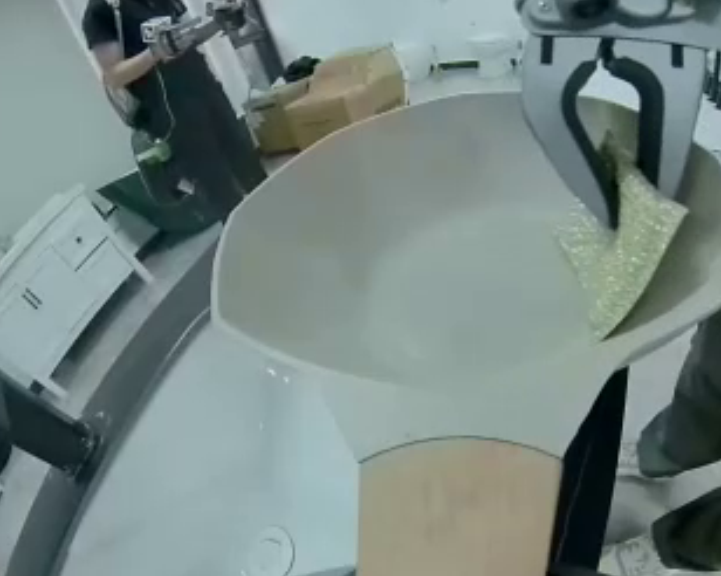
[request] Does the gap between the lens and the spot at (258, 200) exceed 10 cm?
[reply] Yep
[request] How far is the spot at (630, 240) from where the picture was taken?
[reply] Approx. 16.3 cm
[request] Can you tell how far the spot at (256, 200) is from the camera?
[reply] Approx. 27.6 cm
[request] Range to the spot at (455, 153)?
[reply] Approx. 31.8 cm
[request] If I'm looking through this camera, how far away is the spot at (431, 165)?
[reply] Approx. 32.6 cm
